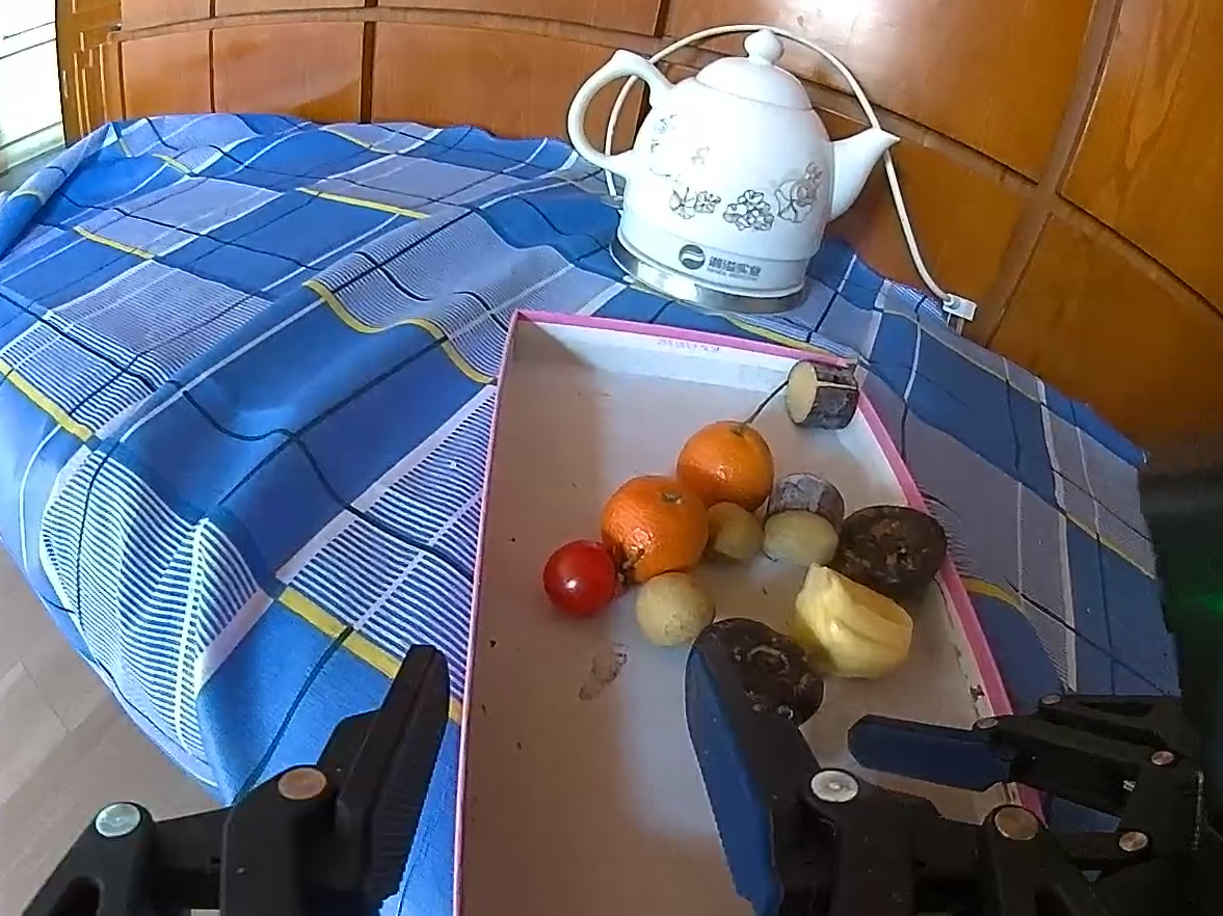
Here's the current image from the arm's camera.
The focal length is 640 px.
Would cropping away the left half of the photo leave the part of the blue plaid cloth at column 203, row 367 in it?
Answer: No.
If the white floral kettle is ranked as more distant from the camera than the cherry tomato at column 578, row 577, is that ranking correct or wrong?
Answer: Correct.
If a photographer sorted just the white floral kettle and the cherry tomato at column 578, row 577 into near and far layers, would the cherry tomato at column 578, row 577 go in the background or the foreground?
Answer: The foreground.
